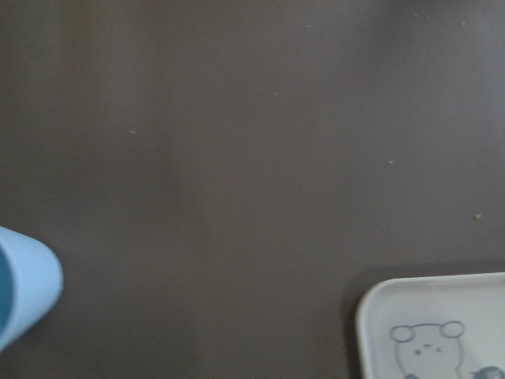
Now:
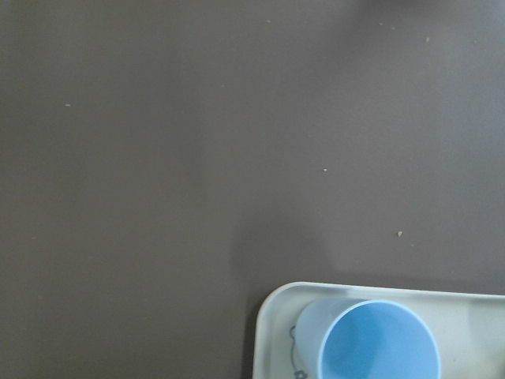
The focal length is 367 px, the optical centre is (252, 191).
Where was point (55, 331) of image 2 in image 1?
out of view
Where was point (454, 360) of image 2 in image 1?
out of view
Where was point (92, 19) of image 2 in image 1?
[168, 67]
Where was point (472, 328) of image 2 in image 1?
out of view
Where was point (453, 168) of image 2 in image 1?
out of view
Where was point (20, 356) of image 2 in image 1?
out of view
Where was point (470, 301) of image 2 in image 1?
out of view
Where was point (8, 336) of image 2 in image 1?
out of view
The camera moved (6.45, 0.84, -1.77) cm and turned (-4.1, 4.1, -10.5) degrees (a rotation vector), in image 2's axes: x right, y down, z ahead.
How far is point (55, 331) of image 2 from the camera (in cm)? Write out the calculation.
In image 1: out of view, so can't triangulate
Estimated depth ~ 28.0 cm
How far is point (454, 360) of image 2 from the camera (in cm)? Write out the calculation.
In image 1: out of view, so can't triangulate
Estimated depth ~ 33.5 cm
